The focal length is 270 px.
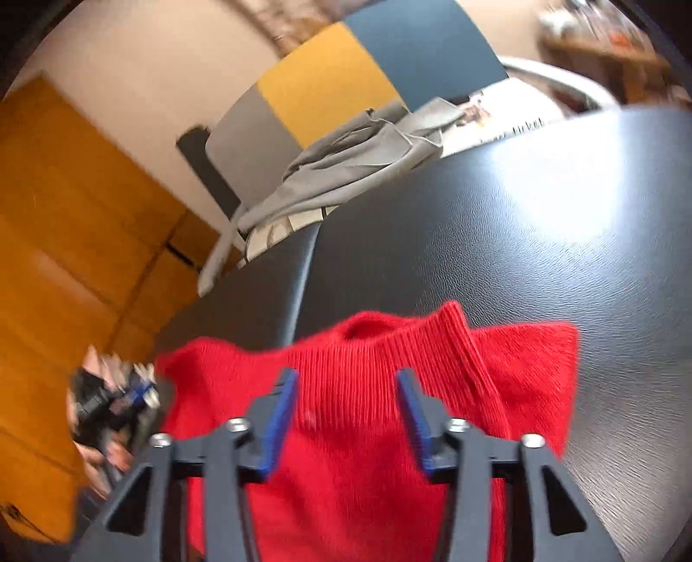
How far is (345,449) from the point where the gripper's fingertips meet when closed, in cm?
6.2

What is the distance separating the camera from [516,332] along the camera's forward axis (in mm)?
150

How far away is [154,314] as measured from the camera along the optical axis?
101.5 centimetres

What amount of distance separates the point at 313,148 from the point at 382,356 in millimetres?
803

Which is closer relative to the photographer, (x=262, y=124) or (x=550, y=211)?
(x=550, y=211)

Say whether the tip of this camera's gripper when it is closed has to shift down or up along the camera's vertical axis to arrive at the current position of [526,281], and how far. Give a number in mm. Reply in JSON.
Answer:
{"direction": "up", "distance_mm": 51}

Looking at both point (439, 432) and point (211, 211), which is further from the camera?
point (211, 211)

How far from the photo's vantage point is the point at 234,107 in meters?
0.775

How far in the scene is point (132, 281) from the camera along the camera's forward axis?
3.135 ft

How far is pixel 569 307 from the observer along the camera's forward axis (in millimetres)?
139

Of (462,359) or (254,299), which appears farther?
(254,299)

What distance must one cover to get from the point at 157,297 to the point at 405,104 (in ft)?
4.289

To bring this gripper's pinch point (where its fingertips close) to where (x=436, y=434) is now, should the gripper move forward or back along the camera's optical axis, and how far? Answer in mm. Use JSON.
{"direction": "back", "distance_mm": 58}

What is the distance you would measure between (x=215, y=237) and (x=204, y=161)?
0.556m

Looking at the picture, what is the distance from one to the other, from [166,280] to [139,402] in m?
0.994

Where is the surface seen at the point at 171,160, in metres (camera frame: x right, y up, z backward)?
(-0.969, 0.776, -1.083)

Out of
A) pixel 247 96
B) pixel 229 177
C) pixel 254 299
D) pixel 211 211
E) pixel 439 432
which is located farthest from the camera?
pixel 211 211

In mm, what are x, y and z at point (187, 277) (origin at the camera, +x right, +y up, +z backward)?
(-834, 118, -1224)

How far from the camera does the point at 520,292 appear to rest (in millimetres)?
172

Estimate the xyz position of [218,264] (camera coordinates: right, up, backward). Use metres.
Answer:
(-0.447, 0.125, -0.849)

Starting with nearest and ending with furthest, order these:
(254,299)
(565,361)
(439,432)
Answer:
(439,432), (565,361), (254,299)

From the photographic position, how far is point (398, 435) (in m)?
0.141

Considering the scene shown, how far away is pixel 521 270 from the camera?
179mm

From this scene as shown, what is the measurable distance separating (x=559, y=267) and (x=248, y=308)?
0.436m

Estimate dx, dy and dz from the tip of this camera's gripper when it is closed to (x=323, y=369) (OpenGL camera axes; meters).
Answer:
(-0.016, -0.011, -0.048)

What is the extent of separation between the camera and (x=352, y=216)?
0.386m

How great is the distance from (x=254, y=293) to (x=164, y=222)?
3.889 ft
